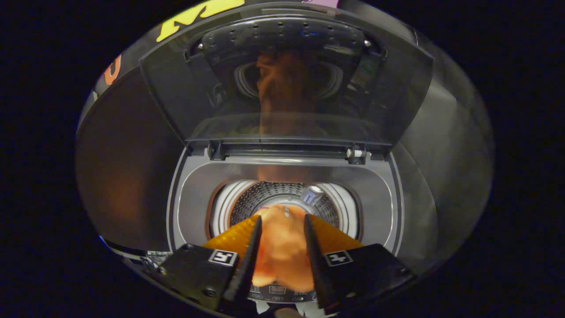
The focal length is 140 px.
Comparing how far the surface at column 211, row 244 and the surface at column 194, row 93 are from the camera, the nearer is the surface at column 211, row 244.
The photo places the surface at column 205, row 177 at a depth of 9 in.
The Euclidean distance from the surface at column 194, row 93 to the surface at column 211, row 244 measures 7 in.
